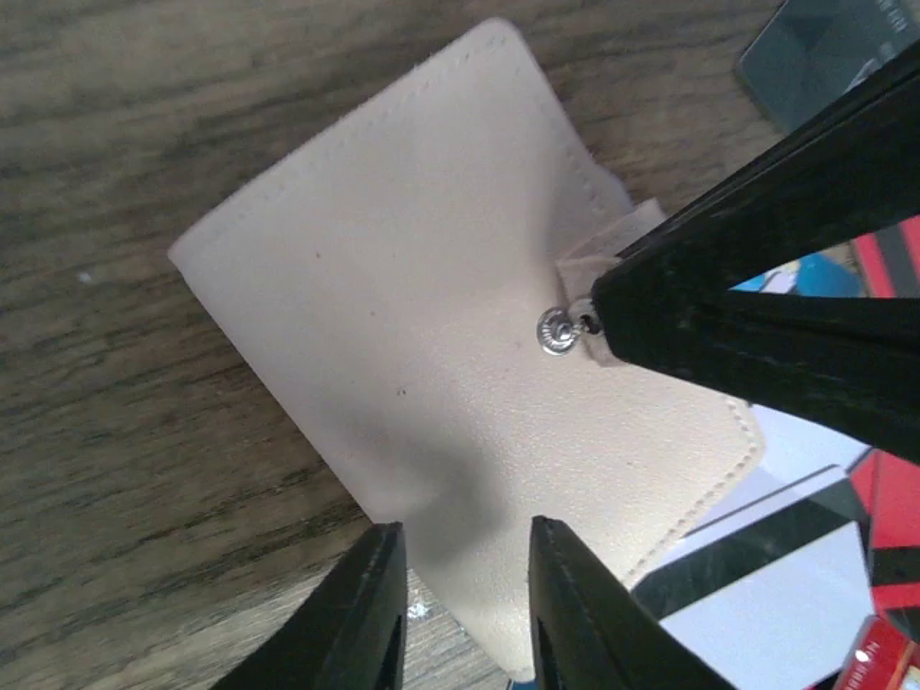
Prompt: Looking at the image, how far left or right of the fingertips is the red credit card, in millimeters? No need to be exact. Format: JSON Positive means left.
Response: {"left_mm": -117}

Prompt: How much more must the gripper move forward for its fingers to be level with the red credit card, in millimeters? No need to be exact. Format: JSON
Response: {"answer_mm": 35}

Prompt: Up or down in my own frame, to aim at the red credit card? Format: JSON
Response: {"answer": "down"}

